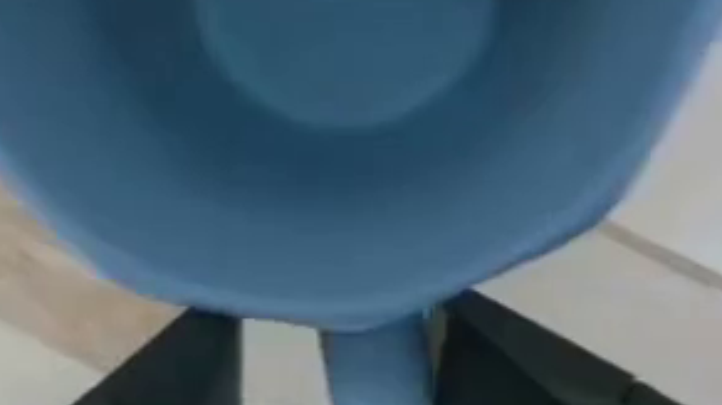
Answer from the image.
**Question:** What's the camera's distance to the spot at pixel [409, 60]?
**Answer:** ~14.7 cm

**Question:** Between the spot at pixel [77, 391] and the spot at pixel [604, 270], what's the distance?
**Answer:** ~13.0 cm

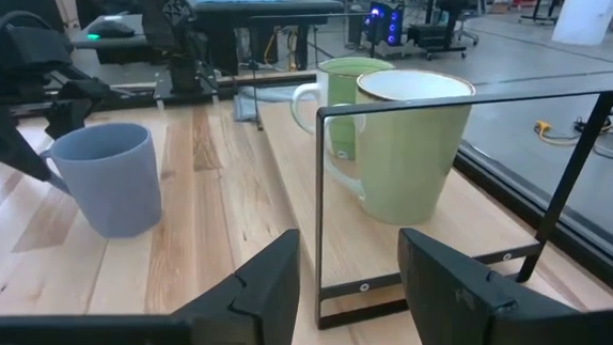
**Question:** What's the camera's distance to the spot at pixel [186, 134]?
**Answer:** ~59.4 cm

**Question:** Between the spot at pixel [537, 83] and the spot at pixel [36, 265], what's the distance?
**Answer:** ~440.8 cm

